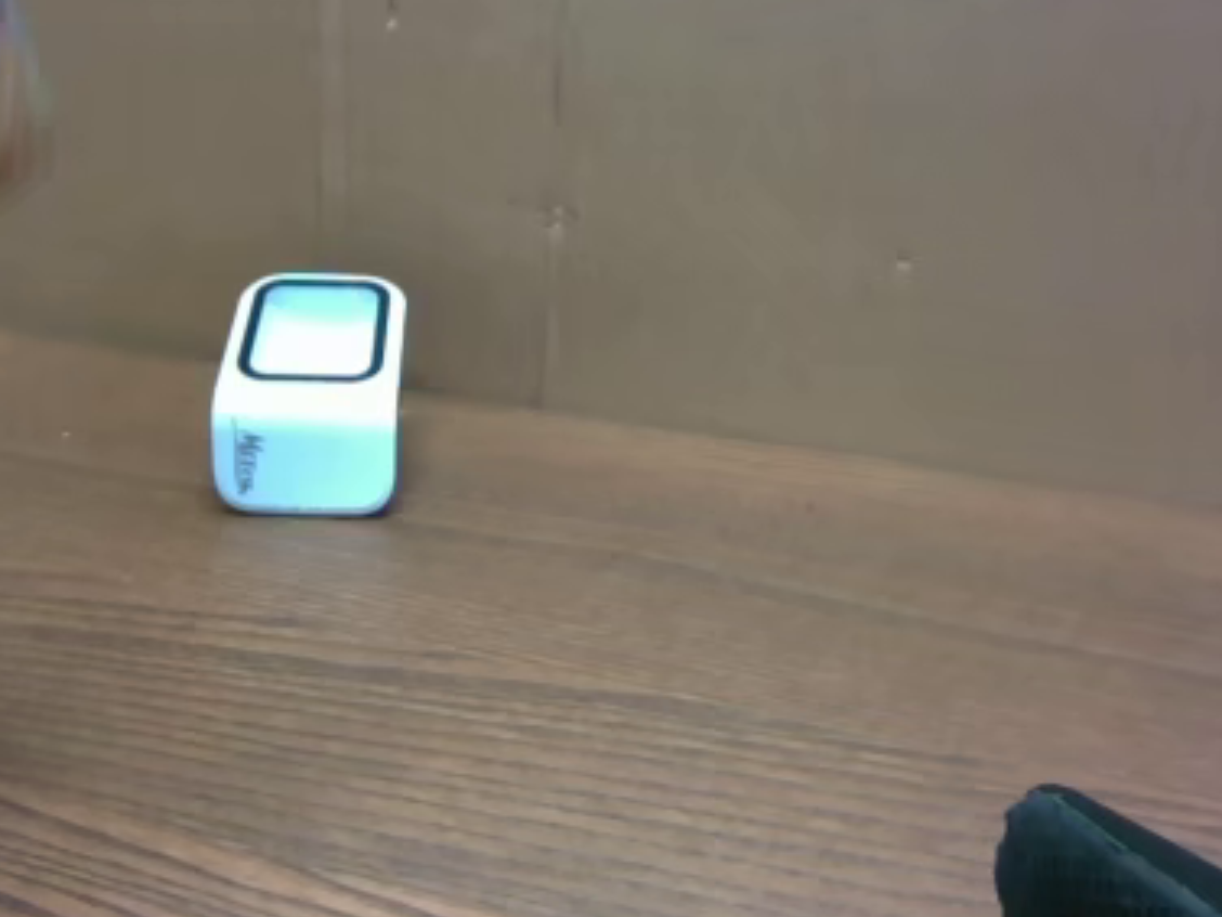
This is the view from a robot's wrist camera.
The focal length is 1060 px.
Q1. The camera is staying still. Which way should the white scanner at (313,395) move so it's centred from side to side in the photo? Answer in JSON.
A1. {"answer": "right"}

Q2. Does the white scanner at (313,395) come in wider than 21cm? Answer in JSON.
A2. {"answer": false}

